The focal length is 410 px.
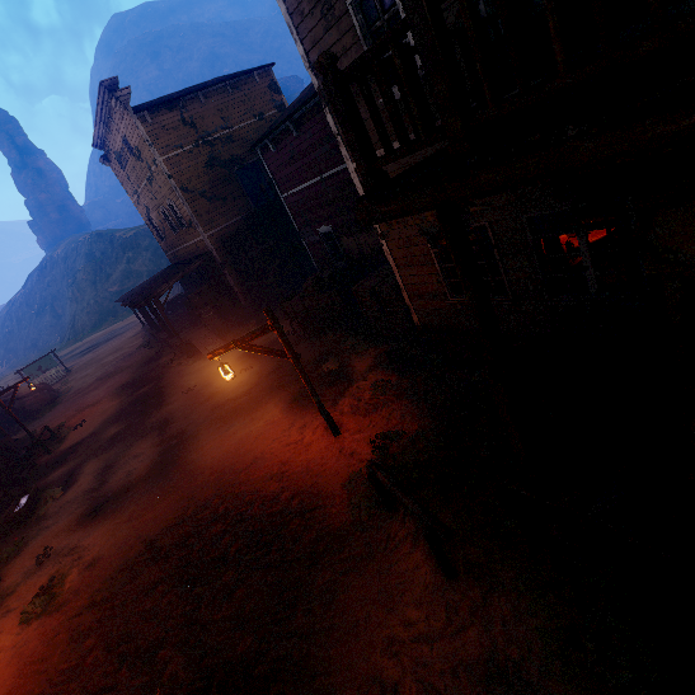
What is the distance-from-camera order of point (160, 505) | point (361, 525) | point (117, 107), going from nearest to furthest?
point (361, 525) → point (160, 505) → point (117, 107)

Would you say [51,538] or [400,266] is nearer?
[400,266]

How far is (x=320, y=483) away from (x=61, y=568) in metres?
6.92

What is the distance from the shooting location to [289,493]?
838 centimetres

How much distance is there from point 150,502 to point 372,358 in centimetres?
704

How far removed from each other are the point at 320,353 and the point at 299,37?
8.89m

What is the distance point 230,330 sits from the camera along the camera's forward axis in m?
21.5

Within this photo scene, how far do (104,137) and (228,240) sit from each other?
1121cm

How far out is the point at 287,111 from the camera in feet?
45.2

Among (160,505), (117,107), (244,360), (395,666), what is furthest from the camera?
(117,107)

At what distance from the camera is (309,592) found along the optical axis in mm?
6262

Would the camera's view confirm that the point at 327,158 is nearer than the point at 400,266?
No

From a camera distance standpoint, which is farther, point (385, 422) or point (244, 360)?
point (244, 360)

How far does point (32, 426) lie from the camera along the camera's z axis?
23293mm

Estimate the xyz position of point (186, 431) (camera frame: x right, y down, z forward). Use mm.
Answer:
(-5342, 2747, 13205)

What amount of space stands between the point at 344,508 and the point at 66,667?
18.0 feet

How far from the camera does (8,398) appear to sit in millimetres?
25541

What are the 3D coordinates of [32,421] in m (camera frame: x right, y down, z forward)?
(-19.73, 4.59, 24.54)

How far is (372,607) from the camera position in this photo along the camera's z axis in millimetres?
5668

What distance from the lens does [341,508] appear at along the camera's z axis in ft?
24.4

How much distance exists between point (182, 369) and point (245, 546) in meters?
13.9

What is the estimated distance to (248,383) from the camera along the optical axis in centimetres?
1443

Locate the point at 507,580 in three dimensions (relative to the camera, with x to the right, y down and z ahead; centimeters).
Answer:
(197, 288, 527)
